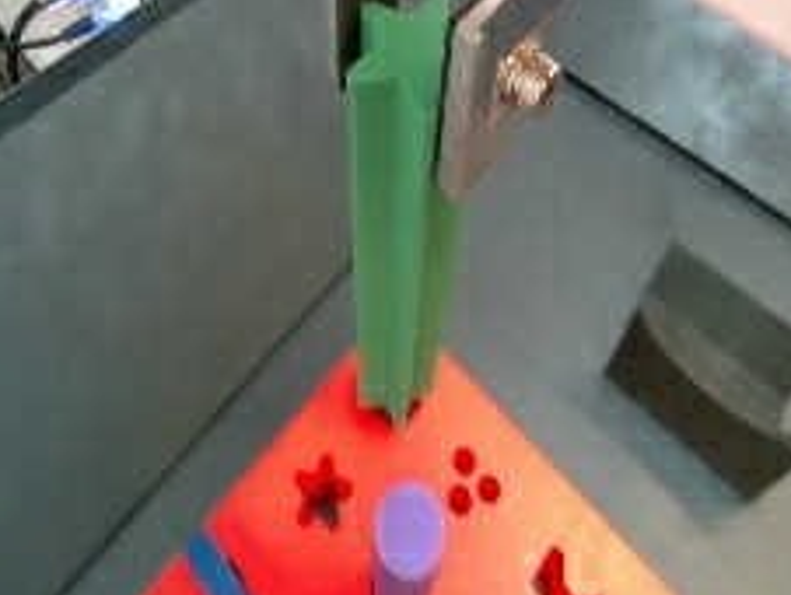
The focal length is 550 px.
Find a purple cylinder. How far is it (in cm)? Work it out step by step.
Pixel: (407, 516)
Edge pixels: (376, 560), (439, 560)
Apparent size = 439 − 376 = 63 px
True size ≈ 2.8 cm
Depth = focal length × true size / apparent size = 550 × 2.8 / 63 = 24.4 cm
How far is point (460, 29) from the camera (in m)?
0.119
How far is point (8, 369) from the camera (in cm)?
35.1
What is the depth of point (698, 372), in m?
0.441
